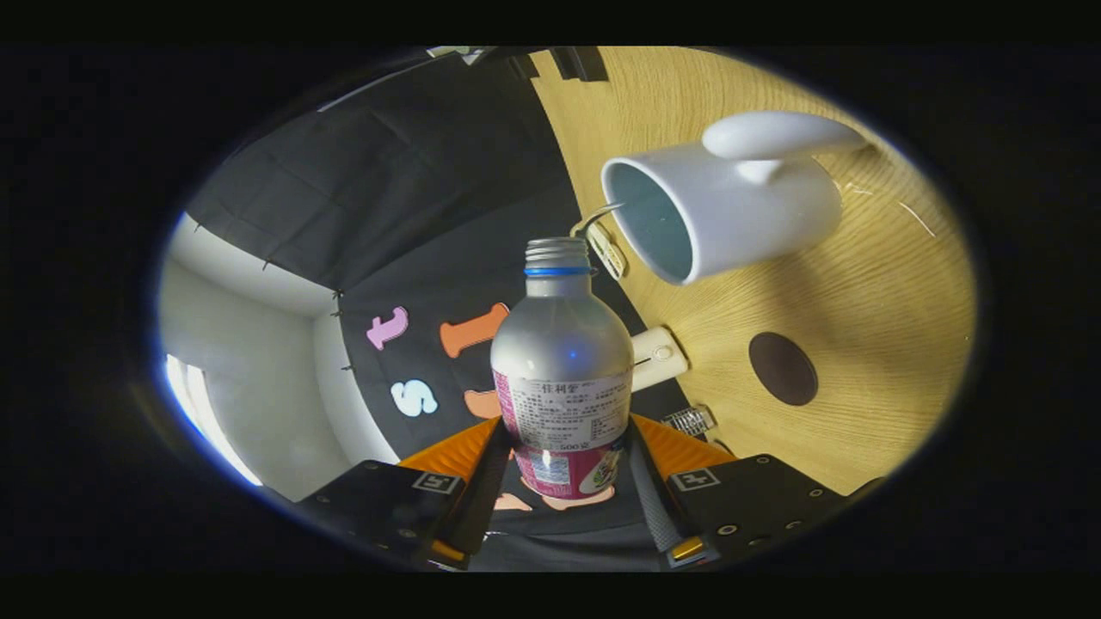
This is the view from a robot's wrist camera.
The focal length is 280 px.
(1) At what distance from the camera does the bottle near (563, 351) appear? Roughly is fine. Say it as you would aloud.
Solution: Ninety-eight millimetres
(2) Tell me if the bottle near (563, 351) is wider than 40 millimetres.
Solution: Yes
